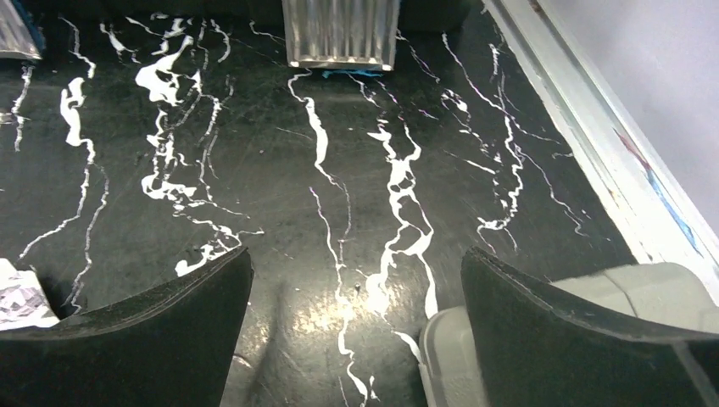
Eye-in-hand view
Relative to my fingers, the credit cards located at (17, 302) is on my left.
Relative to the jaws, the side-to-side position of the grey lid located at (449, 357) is 3 cm right.
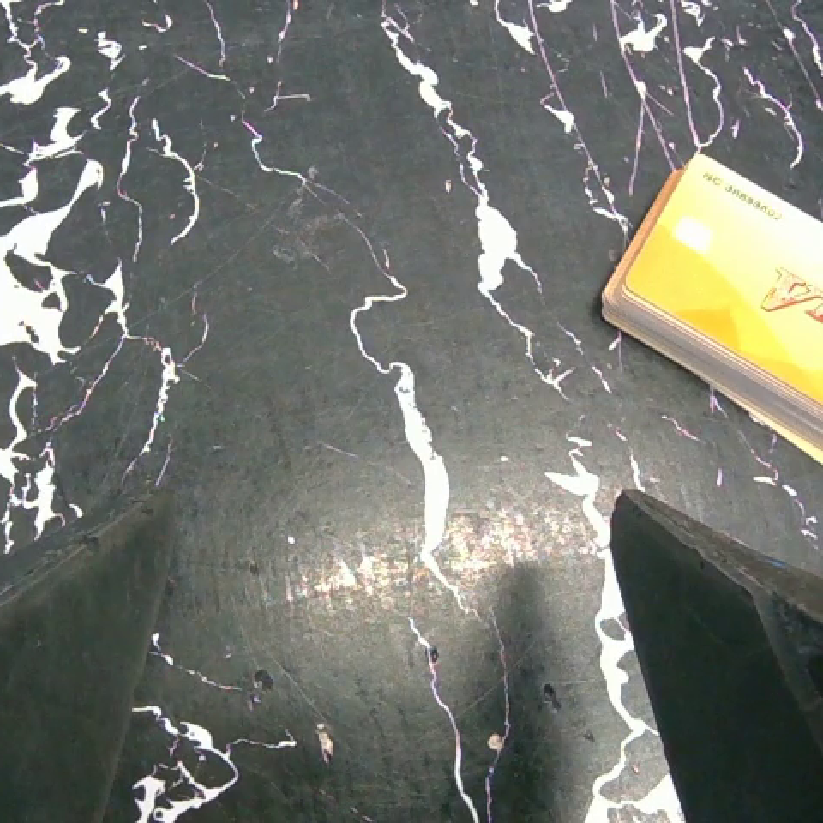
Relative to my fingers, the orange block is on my right.
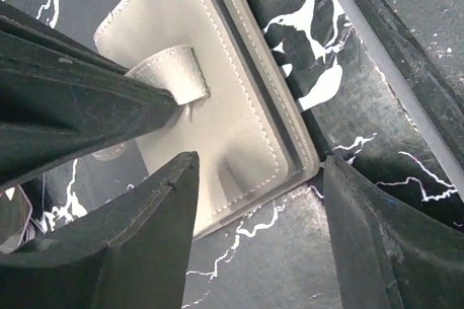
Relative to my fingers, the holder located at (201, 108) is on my left.
